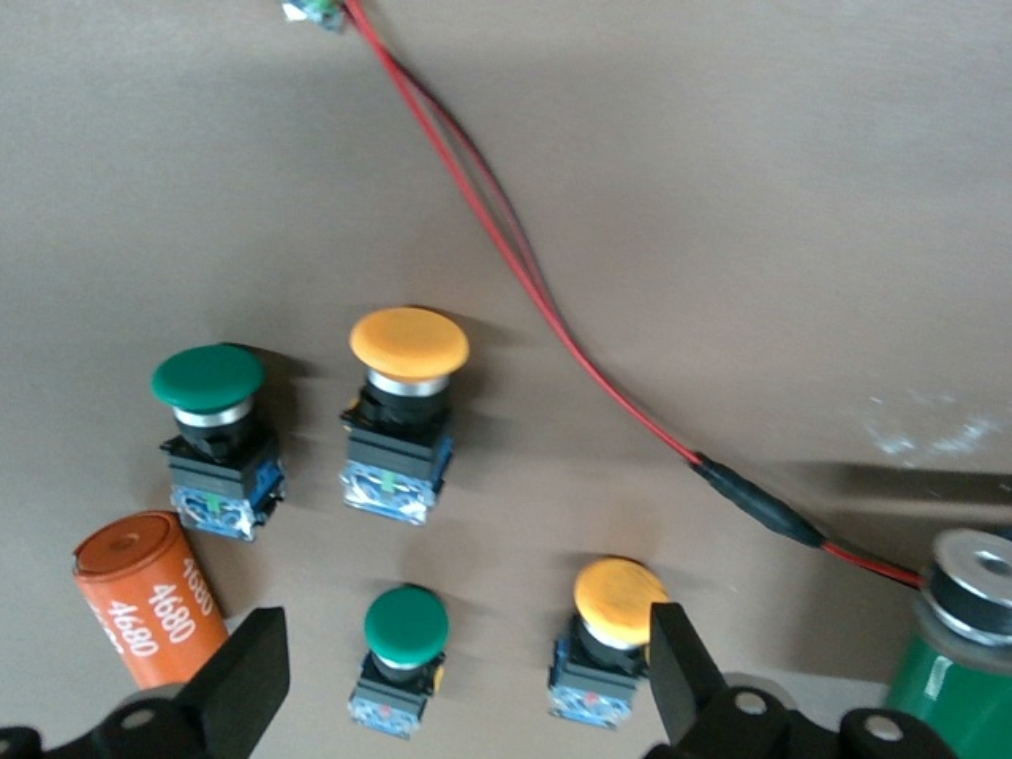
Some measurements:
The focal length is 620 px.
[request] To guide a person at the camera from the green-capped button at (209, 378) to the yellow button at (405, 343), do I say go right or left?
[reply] right
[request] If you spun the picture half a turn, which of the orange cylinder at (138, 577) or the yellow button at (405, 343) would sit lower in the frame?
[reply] the yellow button
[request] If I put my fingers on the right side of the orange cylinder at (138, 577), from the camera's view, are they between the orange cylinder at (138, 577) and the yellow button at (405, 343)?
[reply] yes
